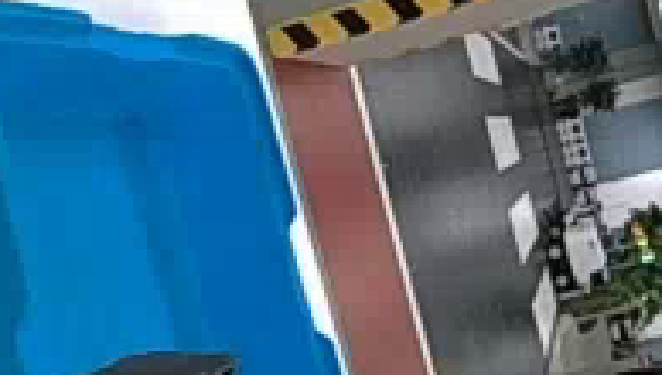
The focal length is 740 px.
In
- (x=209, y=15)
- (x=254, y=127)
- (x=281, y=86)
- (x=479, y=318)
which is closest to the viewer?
(x=254, y=127)

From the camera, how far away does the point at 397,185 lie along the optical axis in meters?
3.808

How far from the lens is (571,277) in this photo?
8.744 m

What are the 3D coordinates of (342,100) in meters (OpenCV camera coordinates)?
(0.065, -0.384, 3.326)

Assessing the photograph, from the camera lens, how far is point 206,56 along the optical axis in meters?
0.472

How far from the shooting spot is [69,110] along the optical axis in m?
0.472

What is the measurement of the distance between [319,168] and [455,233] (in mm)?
2063

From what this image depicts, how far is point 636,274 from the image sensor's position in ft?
28.035

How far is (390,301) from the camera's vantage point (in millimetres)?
3285

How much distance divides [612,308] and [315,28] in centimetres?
718.1

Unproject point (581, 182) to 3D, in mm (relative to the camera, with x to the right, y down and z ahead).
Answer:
(3140, -57, 8935)

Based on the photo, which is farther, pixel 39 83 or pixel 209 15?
pixel 209 15

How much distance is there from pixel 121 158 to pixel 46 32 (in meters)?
0.170

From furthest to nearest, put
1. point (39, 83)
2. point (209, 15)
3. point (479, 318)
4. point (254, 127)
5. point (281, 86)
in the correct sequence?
point (479, 318)
point (281, 86)
point (209, 15)
point (254, 127)
point (39, 83)

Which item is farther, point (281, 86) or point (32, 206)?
point (281, 86)

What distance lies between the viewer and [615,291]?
338.02 inches

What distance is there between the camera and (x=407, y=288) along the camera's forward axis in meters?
3.534

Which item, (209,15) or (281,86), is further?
(281,86)

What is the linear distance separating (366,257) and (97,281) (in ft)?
8.858

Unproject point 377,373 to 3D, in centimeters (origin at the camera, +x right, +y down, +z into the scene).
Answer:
(19.0, 72.6, 294.6)

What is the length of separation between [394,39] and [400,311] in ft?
4.086

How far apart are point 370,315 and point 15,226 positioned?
2771 millimetres

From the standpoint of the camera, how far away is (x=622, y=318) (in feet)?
28.495
